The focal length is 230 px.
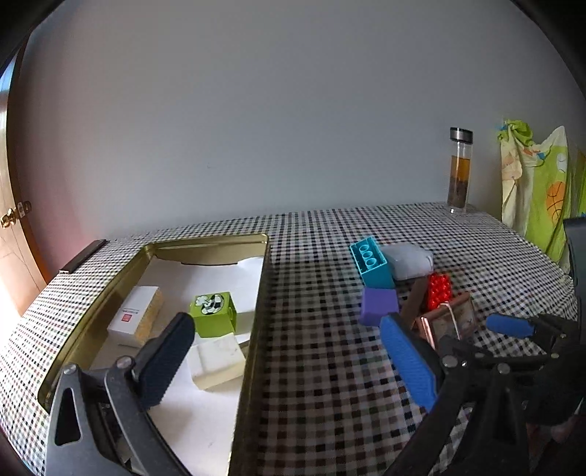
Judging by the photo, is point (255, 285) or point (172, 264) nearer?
point (255, 285)

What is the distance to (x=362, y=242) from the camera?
269mm

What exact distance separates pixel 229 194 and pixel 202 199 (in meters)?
0.07

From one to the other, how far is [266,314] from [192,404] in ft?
0.36

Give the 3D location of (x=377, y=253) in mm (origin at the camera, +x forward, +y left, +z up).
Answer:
(241, -104, -4)

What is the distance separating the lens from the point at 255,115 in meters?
0.40

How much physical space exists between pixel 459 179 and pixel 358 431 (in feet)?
1.82

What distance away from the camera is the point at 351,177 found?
468 millimetres

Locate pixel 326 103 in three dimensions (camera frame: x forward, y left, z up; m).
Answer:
(0.387, -0.084, 0.305)

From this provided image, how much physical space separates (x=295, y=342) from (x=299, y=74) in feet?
1.55

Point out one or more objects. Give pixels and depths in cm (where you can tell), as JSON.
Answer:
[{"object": "gold tin", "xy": [109, 293], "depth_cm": 20.4}, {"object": "dark flat strip", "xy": [82, 256]}, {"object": "green block", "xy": [214, 312], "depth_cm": 18.6}, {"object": "white box", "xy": [137, 314], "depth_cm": 19.0}, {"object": "white block", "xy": [216, 360], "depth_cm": 15.2}]

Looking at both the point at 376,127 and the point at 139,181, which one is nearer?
the point at 376,127

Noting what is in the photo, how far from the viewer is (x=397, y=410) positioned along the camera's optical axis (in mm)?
121

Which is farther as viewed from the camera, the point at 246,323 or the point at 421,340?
the point at 246,323

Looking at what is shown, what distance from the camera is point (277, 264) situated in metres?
0.31

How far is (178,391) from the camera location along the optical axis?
14.4 cm

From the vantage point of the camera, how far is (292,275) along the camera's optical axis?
290mm

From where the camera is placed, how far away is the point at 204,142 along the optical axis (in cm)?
41.7
